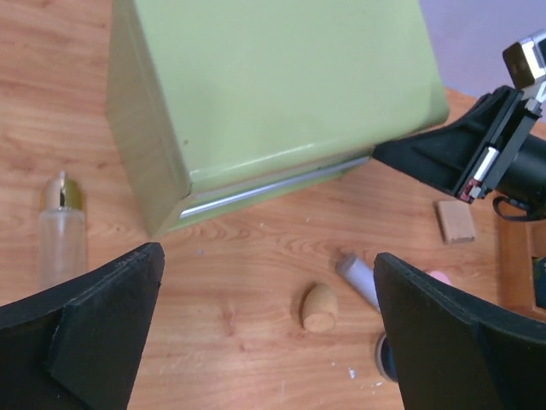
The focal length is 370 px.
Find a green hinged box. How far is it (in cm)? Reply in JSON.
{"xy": [261, 89], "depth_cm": 25.6}
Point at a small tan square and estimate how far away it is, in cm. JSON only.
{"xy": [452, 209], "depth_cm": 57.5}
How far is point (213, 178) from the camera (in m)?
0.232
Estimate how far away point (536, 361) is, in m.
0.058
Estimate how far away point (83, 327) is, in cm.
8.6
